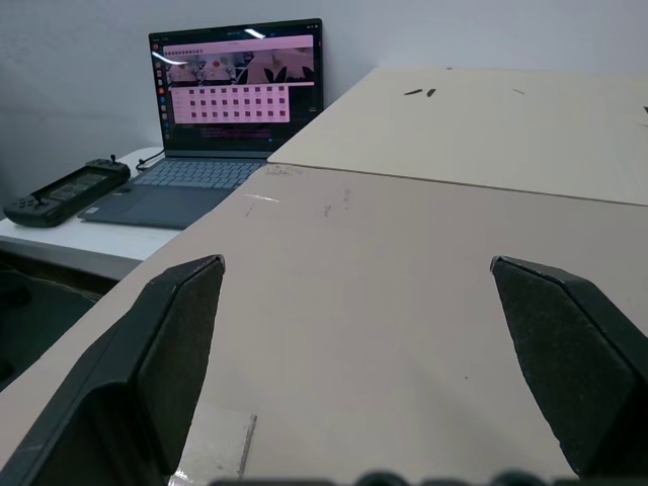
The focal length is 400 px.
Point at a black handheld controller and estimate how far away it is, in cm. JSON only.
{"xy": [66, 191], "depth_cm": 67.2}
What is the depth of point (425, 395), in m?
0.162
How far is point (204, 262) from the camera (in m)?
0.093
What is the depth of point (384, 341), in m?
0.186
